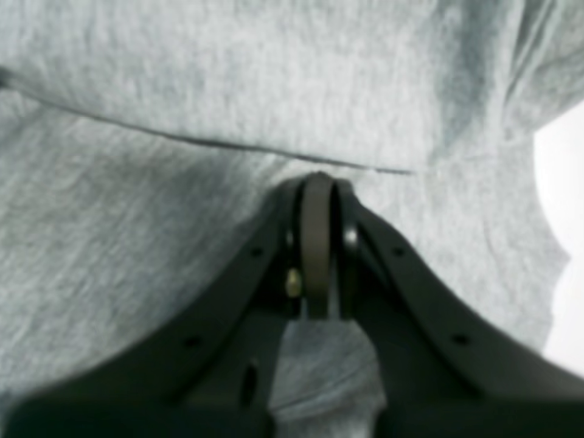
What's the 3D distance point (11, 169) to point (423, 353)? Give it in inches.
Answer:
4.7 inches.
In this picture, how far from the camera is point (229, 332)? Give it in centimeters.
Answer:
6.2 centimeters.
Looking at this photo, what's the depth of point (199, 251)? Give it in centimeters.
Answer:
11.2 centimeters.
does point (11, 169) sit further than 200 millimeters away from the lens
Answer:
No.
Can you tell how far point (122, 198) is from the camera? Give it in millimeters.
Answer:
110 millimeters.
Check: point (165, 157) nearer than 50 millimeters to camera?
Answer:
No.
